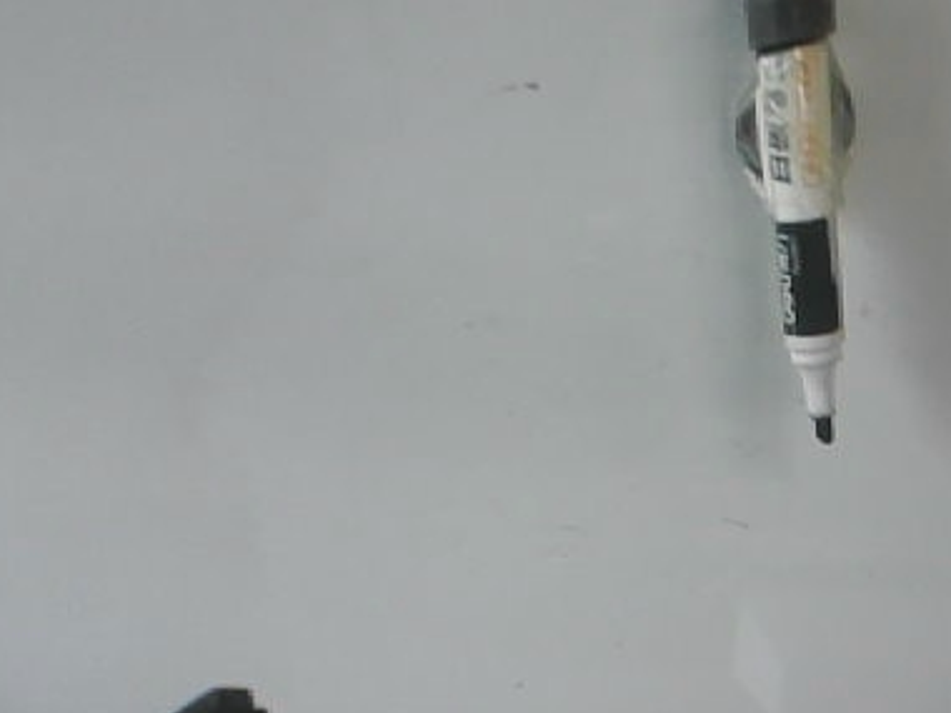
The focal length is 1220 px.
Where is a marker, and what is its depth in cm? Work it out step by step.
Pixel: (789, 8)
Edges: (766, 201), (838, 196)
Size in the image = sqrt((838 - 766)^2 + (201 - 196)^2) = 72 px
Physical size ≈ 1.7 cm
Distance from the camera = focal length * physical size / size in the image = 1220 * 1.7 / 72 = 28.8 cm
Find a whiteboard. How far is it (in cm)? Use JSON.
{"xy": [316, 359], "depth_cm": 32.8}
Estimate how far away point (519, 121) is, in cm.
30.4
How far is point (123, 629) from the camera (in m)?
0.362
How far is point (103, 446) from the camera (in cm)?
33.8
